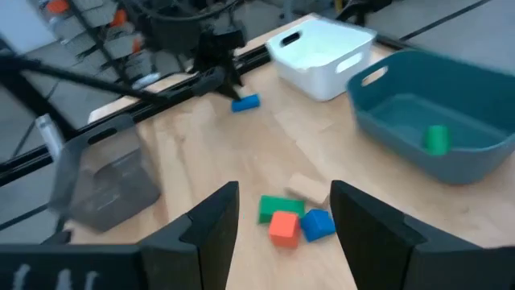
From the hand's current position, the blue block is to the right.
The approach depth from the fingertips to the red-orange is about 15.5cm.
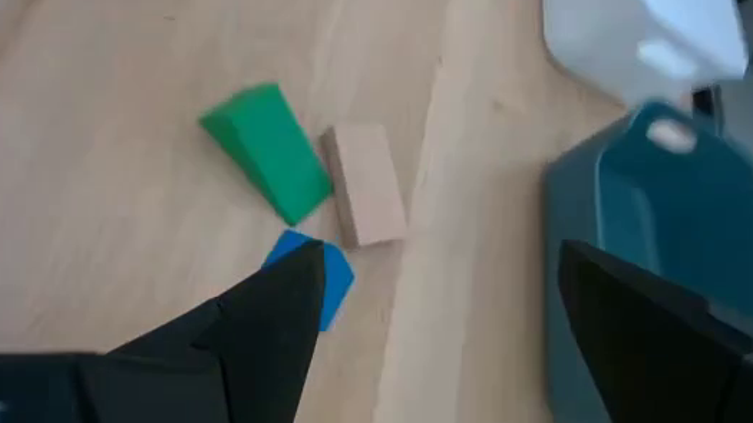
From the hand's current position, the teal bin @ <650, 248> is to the right.
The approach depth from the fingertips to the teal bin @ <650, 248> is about 21.1cm.
